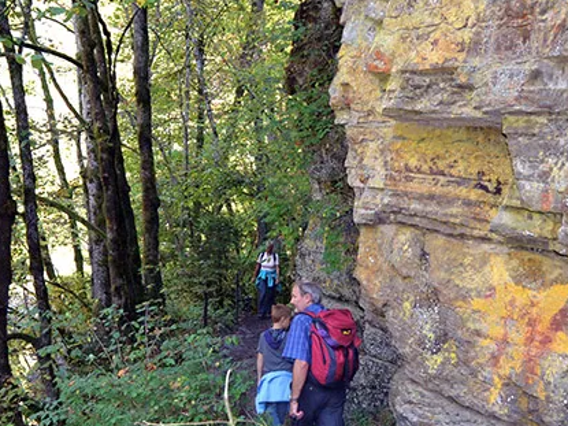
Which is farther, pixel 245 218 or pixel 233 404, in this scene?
pixel 245 218

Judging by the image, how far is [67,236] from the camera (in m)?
17.0

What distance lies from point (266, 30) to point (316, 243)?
4318mm

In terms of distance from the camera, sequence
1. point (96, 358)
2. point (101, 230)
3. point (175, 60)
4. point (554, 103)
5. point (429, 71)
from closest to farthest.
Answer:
point (554, 103) < point (429, 71) < point (96, 358) < point (101, 230) < point (175, 60)

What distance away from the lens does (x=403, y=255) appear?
5.93 meters

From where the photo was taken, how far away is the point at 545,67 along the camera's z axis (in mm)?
4481

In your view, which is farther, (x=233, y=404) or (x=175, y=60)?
(x=175, y=60)

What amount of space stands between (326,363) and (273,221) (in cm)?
438

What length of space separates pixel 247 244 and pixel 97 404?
1058 cm

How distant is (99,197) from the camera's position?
11.6 meters

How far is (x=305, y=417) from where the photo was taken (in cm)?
597

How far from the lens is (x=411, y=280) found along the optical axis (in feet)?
19.2

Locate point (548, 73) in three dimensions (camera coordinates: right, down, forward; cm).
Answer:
(182, -96, 447)

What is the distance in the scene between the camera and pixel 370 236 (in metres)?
6.35

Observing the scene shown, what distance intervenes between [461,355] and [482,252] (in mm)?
920

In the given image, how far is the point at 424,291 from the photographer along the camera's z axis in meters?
5.71

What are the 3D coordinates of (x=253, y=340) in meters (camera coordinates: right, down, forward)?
(-0.63, 2.61, 12.15)

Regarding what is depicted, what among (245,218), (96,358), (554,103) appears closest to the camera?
(554,103)

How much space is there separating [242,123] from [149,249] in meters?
3.52

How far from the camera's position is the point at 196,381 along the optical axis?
6686 millimetres

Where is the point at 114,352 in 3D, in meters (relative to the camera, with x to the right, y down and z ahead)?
(-2.44, 2.00, 8.34)

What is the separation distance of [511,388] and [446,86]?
252 centimetres
